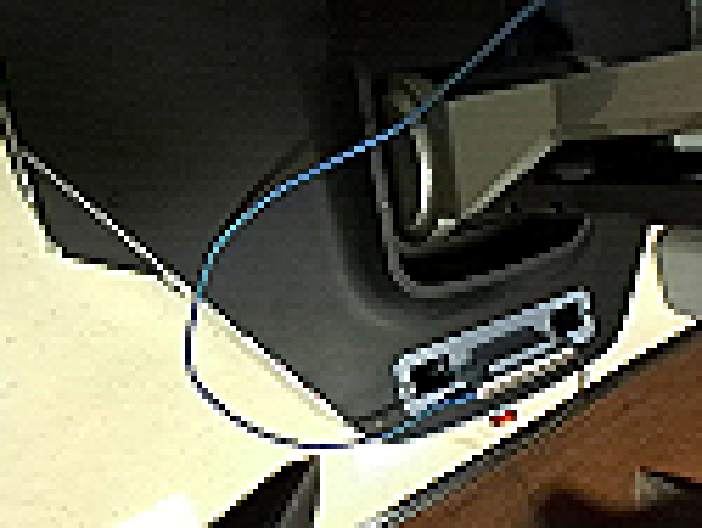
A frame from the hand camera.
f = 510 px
[request] The spot at pixel (671, 502) or the spot at pixel (373, 294), farther from camera?
[reply] spot at pixel (373, 294)
[request] Distance, the spot at pixel (345, 300) to the spot at pixel (356, 362)? I need it in centimeters. Roughly is fine. Number only.
[reply] 5
[request] Compute the depth of the spot at pixel (356, 362) in camera coordinates. I need it in centimeters. Roughly is fine. Number only.
[reply] 42
[request] Say which is more distant from the camera: the spot at pixel (58, 87) or the spot at pixel (513, 317).
[reply] spot at pixel (513, 317)
[request] What's the camera's distance to the spot at pixel (345, 300)? I need it in centimeters. Roughly is fine. Number only.
[reply] 41
[request] Estimate how far the spot at pixel (513, 317) lies from the spot at pixel (19, 379) in the physical scene. I need it in centimeters. Roughly is fine. Number only.
[reply] 59
[request] I'd like the distance from the camera to the spot at pixel (19, 379). I need it in centimeters. Roughly is fine. Number only.
[reply] 66
[request] What is the distance between the spot at pixel (671, 502) and the spot at pixel (58, 87), measured point to point? I need it in centimeters. Roughly is fine. Number only.
[reply] 40
